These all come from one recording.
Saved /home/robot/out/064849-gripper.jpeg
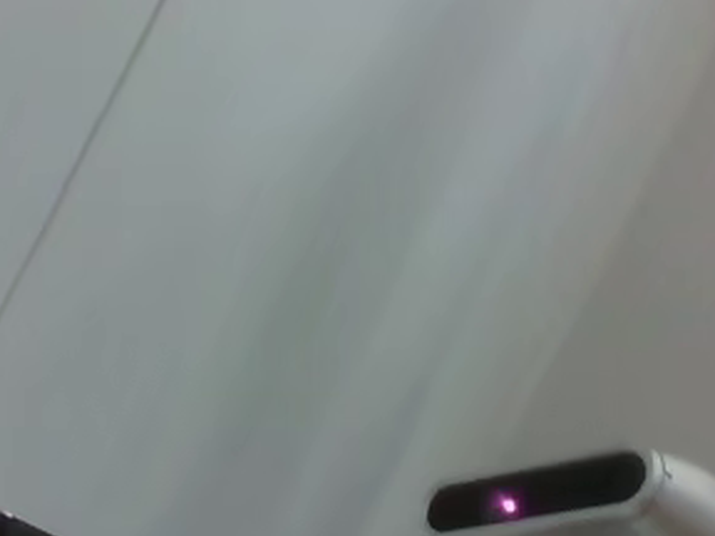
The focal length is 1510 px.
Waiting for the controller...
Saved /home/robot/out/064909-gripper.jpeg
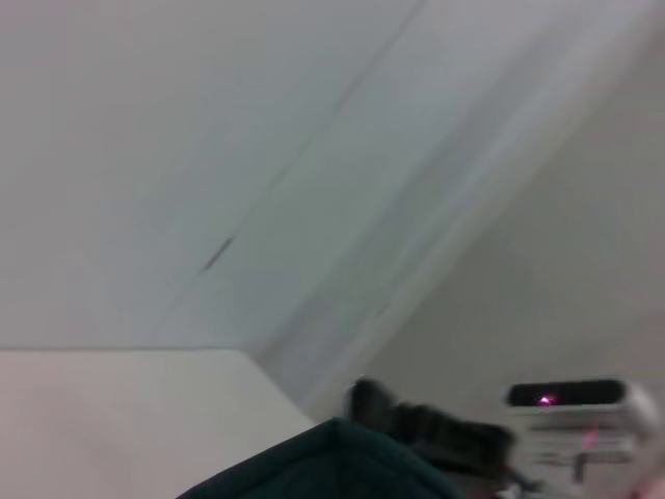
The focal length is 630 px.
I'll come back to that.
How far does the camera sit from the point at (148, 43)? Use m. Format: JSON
{"estimate_m": 0.380}

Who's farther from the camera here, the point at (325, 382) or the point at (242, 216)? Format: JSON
{"estimate": "point at (325, 382)"}

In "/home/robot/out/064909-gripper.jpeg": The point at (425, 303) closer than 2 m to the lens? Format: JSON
{"estimate": true}

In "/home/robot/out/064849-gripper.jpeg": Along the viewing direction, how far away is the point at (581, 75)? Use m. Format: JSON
{"estimate_m": 1.348}

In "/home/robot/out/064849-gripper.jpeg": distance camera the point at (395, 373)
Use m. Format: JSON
{"estimate_m": 1.233}

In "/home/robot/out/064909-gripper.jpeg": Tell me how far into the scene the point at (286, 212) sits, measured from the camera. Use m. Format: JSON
{"estimate_m": 0.661}

